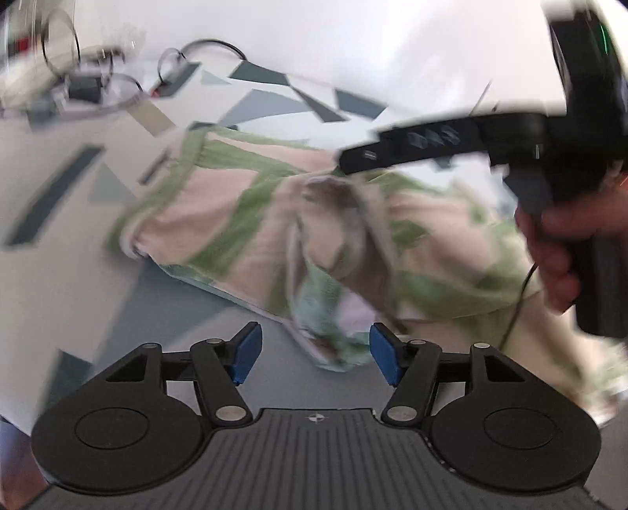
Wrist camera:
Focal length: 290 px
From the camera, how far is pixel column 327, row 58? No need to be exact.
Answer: approximately 458mm
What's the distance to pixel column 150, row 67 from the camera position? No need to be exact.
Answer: approximately 390mm
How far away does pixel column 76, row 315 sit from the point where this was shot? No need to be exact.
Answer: approximately 150mm
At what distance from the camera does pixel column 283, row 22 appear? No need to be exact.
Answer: approximately 401mm
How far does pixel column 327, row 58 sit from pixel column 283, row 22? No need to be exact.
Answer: approximately 110mm
